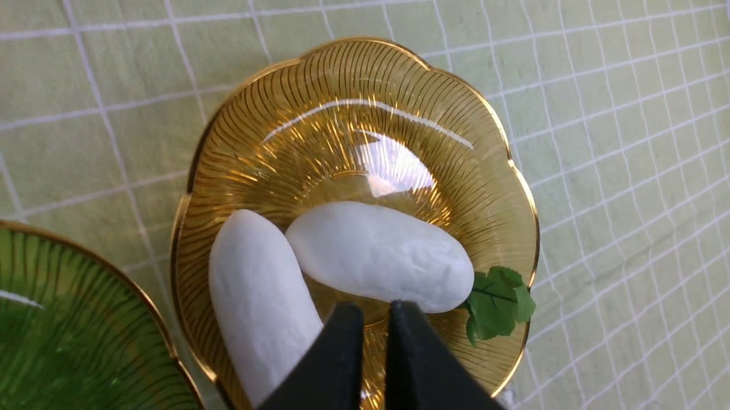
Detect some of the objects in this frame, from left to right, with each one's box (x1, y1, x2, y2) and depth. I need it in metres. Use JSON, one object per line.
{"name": "green glass bowl", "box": [0, 221, 203, 410], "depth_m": 0.240}
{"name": "amber glass bowl", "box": [171, 38, 539, 410], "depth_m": 0.330}
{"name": "white oblong object", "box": [209, 210, 323, 408], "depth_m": 0.244}
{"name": "white oblong object", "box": [286, 202, 474, 313], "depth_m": 0.281}
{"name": "green leaf", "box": [466, 316, 476, 347], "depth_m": 0.350}
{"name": "green leaf", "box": [468, 274, 517, 336], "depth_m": 0.344}
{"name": "green leaf", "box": [514, 285, 536, 322], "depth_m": 0.353}

